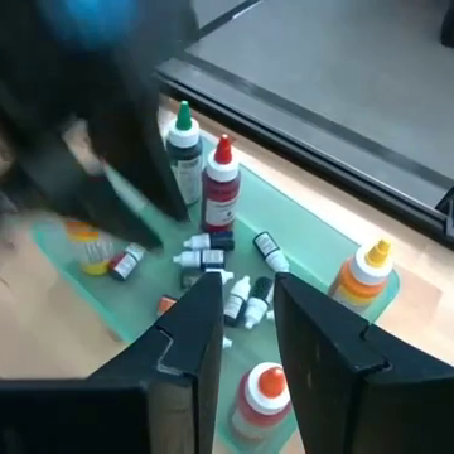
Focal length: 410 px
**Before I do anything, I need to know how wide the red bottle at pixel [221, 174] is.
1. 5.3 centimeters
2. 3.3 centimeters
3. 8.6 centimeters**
2.

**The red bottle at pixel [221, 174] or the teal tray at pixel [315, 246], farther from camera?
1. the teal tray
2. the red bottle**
1.

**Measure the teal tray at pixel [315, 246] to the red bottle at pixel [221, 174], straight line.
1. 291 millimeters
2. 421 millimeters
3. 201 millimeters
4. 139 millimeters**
4.

